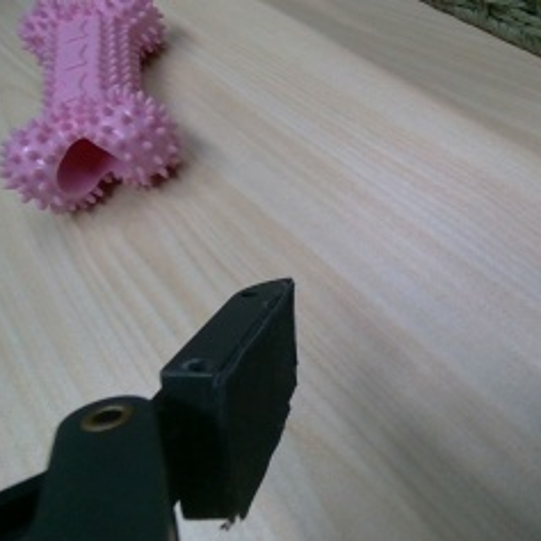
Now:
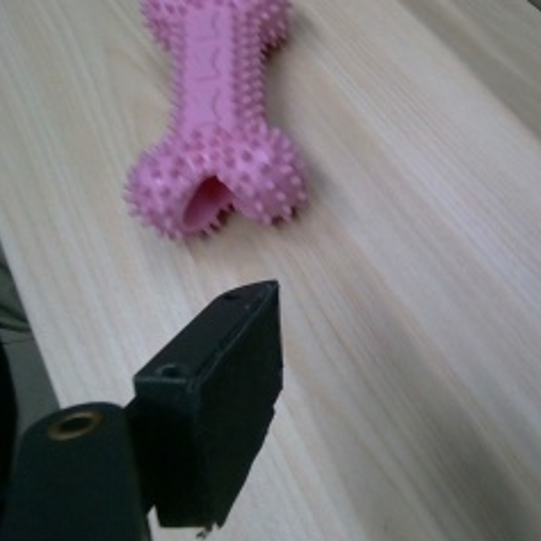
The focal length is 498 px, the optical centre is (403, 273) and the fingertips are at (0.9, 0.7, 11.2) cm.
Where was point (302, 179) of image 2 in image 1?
[170, 132]
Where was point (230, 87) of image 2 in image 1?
[97, 68]
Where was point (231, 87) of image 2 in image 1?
[98, 69]
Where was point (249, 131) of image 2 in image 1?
[112, 94]
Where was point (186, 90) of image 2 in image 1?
[56, 79]
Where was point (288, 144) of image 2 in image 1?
[150, 101]
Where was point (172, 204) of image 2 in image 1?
[42, 166]
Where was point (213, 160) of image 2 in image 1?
[79, 124]
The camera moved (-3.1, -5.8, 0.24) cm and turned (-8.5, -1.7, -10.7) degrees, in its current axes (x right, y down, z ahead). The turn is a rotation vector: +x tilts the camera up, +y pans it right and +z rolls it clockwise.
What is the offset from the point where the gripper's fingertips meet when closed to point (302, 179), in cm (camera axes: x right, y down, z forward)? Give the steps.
In image 1: (170, 132)
Lens distortion: small
Without the rotation = (170, 132) rotated by (8.5, 1.7, 10.7) degrees = (213, 8)
Disparity in y = 8 - 179 = -171 px
Pixels from centre = 8 - 273 = -265 px
Depth = (focal length × move down - pixels from centre × move ahead) / disparity = (498 × (-5.8) - (-265) × 0.24) / (-171) = (-2888.4 - (-63.6)) / (-171) = -2824.8 / (-171) = 16.5 cm
Right of the camera = (x - centre x) × depth / focal length = (302 - 403) × 16.5 / 498 = -3.3 cm
Down from the camera = (y - centre y) × depth / focal length = (179 - 273) × 16.5 / 498 = -3.1 cm
Offset = (right, down, depth) - fingertips = (-3.3, -3.1, 16.5) - (0.9, 0.7, 11.2) = (-4.2, -3.8, 5.3) cm
Is that point where the fingertips would close? no
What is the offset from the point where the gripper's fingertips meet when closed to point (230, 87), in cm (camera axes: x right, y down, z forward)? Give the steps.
In image 1: (97, 68)
Lens distortion: small
Without the rotation = (97, 68) rotated by (8.5, 1.7, 10.7) degrees = (145, -77)
Disparity in y = -77 - 87 = -164 px
Pixels from centre = -77 - 273 = -350 px
Depth = (focal length × move down - pixels from centre × move ahead) / disparity = (498 × (-5.8) - (-350) × 0.24) / (-164) = (-2888.4 - (-84)) / (-164) = -2804.4 / (-164) = 17.1 cm
Right of the camera = (x - centre x) × depth / focal length = (230 - 403) × 17.1 / 498 = -5.9 cm
Down from the camera = (y - centre y) × depth / focal length = (87 - 273) × 17.1 / 498 = -6.4 cm
Offset = (right, down, depth) - fingertips = (-5.9, -6.4, 17.1) - (0.9, 0.7, 11.2) = (-6.8, -7.1, 5.9) cm
Is that point where the fingertips would close? no
